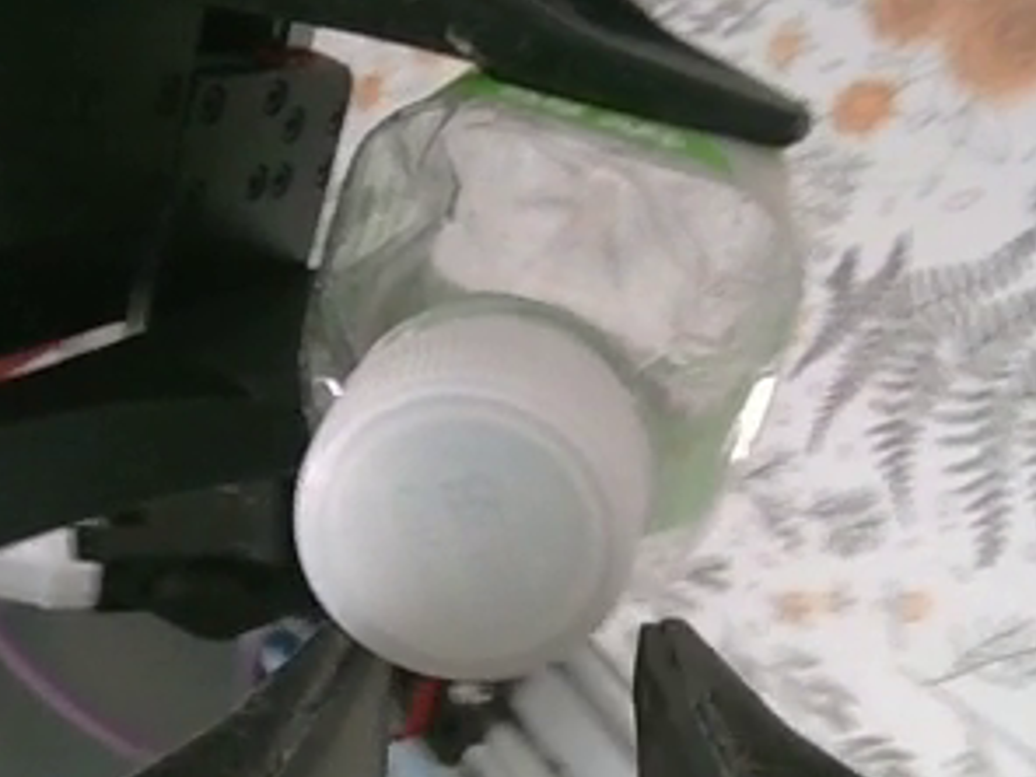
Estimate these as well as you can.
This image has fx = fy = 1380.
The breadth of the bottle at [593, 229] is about 6 cm.
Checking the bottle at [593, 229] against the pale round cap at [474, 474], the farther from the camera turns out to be the bottle.
